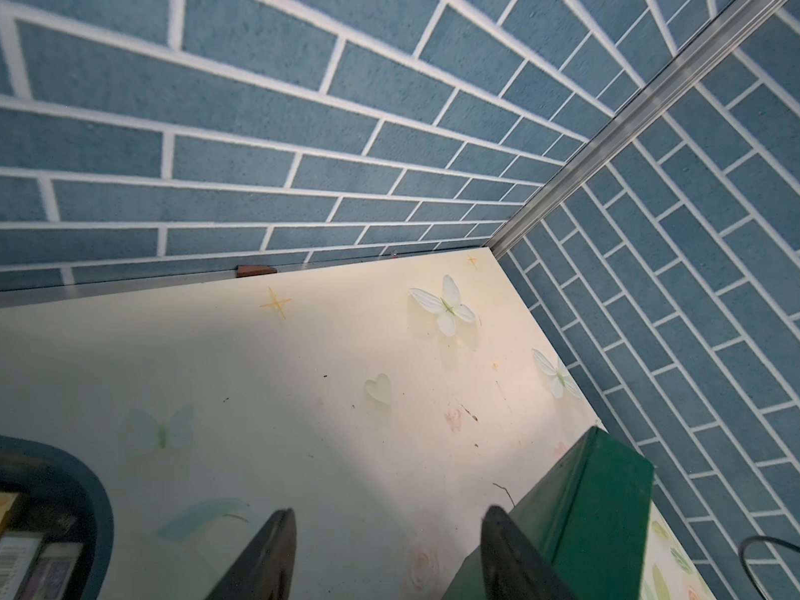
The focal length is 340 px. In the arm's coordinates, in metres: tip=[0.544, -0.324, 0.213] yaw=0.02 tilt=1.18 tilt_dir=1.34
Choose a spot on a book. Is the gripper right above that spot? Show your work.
Book: pixel (56, 562)
Where the gripper would land: (238, 559)
Offset right in the picture ≈ -0.095 m
Offset up in the picture ≈ -0.005 m
Picture right, in the arm's axes = (cos(yaw), sin(yaw)) = (cos(0.02), sin(0.02)) = (1.000, 0.020)
Picture up, in the arm's axes = (-sin(yaw), cos(yaw)) = (-0.020, 1.000)
Move = offset right × picture right + offset up × picture up = -0.095 × (1.000, 0.020) + (-0.005) × (-0.020, 1.000) = (-0.095, -0.007) m
New position = tip + move = (0.544, -0.324) + (-0.095, -0.007) = (0.449, -0.331) m
Length of the move = √((-0.095)² + (-0.007)²) = 0.095 m
Lined up (within 0.02 m)? 0.095 ≥ 0.02, so no
